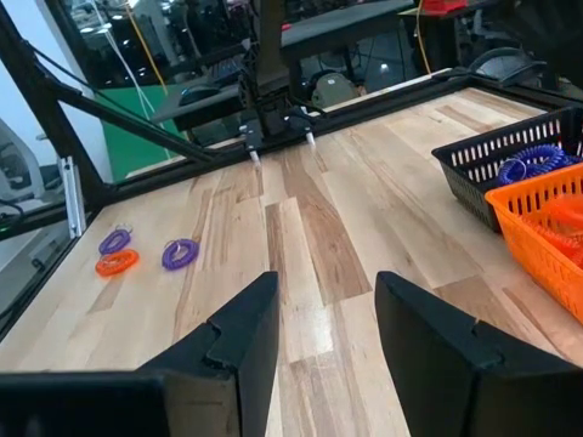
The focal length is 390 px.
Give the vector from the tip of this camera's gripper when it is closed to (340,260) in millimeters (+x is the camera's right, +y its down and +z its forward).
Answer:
(36, 21, 272)

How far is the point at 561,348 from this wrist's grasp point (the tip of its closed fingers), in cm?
20.6

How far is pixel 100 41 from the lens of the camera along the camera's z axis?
3387 mm

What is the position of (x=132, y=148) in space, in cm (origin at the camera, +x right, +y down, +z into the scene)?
(-110.1, -48.5, 275.4)

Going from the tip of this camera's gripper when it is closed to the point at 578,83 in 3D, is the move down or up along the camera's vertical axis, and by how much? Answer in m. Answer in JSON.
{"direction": "up", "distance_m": 0.099}

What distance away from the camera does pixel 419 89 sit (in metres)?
0.75

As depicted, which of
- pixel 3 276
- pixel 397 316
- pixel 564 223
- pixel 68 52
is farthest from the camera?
pixel 68 52

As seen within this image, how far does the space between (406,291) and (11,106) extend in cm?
369.0

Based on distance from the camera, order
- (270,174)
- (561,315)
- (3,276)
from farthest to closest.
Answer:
(3,276), (270,174), (561,315)

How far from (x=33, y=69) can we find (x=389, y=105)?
1.975 feet

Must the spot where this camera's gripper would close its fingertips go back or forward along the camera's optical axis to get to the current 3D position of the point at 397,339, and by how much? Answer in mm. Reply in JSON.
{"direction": "back", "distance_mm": 21}

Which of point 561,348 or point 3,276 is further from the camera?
point 3,276

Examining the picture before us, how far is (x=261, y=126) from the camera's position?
725 mm

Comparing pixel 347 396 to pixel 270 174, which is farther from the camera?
pixel 270 174

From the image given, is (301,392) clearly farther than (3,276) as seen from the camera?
No

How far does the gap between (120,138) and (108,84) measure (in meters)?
1.13

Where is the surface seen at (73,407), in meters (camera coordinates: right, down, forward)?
(-0.020, 0.017, 0.035)

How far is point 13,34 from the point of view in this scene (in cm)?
61.1

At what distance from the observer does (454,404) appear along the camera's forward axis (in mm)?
65

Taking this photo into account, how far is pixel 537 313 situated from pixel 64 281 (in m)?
0.54

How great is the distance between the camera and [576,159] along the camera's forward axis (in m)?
0.35

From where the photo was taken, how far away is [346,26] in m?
1.09

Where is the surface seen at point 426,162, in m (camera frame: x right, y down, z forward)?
(0.174, -0.072, 0.504)

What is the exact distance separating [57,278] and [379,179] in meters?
0.45

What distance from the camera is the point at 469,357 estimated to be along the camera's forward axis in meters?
0.06

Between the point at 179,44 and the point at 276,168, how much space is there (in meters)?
3.29

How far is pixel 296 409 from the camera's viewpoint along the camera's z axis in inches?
10.05
